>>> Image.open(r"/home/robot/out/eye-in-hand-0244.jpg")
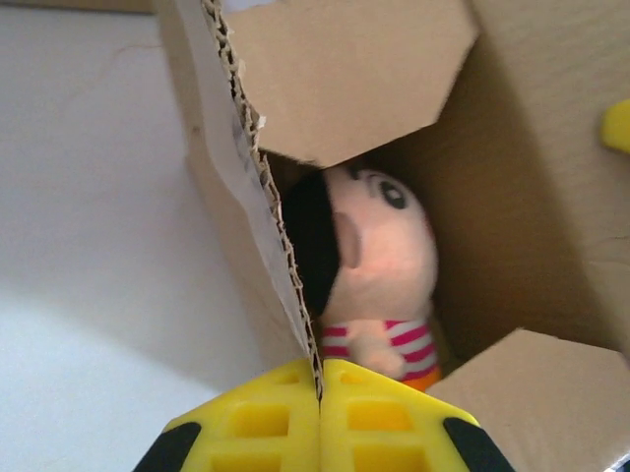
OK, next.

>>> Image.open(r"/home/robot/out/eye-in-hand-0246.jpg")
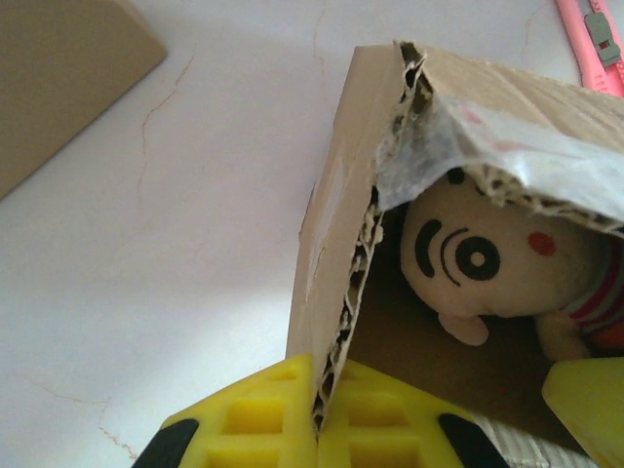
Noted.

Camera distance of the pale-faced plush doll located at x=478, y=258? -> 19.4 centimeters
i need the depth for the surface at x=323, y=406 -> 6.6 centimeters
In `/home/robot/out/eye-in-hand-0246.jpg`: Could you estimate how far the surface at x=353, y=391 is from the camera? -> 7.2 centimeters
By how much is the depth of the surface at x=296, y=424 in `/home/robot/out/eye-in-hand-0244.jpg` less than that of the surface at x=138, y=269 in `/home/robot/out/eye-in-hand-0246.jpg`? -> 26.6 centimeters
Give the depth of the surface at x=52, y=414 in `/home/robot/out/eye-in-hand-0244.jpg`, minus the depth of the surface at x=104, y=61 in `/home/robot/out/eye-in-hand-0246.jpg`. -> -3.9 centimeters
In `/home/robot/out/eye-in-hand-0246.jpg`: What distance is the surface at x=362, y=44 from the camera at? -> 30.8 centimeters
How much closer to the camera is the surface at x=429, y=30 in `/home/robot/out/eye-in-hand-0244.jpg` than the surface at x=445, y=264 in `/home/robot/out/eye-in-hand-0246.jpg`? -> 3.2 centimeters
